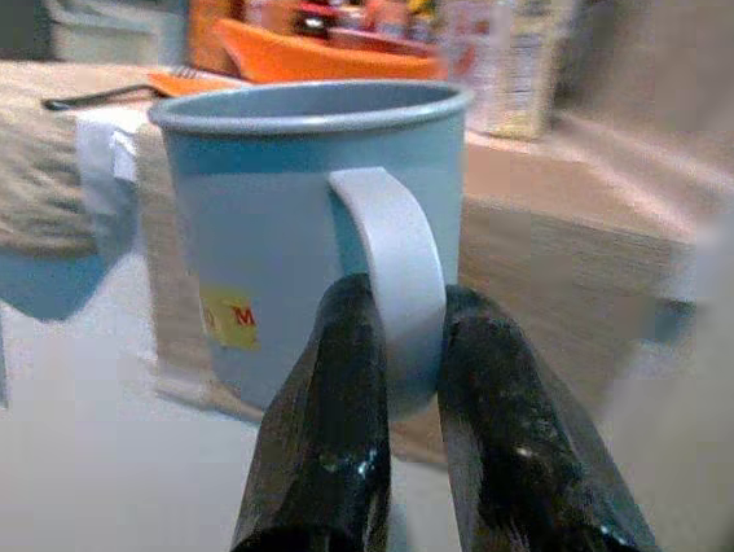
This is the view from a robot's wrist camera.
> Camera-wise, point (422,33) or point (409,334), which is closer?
point (409,334)
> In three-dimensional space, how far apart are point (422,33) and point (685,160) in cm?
38.9
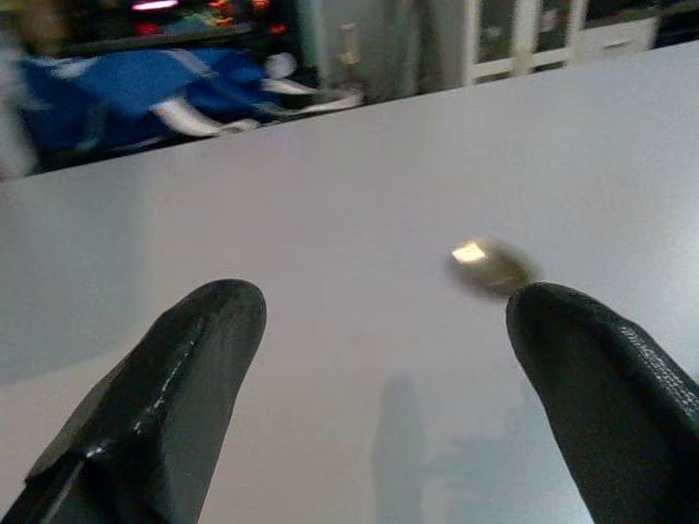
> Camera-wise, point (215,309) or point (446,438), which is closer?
point (215,309)
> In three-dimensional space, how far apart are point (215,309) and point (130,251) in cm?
31.6
